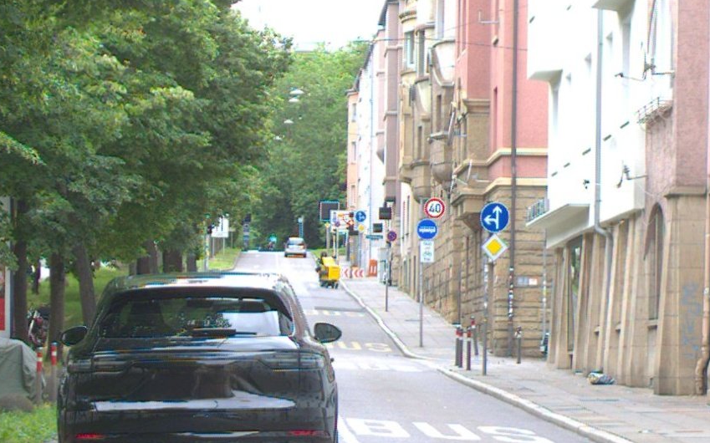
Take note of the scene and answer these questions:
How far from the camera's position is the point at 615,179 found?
54995 millimetres

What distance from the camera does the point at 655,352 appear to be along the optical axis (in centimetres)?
4916

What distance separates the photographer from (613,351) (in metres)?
54.6

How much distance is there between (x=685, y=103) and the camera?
148ft

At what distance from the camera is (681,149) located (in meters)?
46.8

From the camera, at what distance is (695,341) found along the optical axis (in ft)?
146

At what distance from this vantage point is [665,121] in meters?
48.0

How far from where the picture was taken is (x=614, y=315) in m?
56.5

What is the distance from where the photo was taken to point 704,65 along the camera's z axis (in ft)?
147
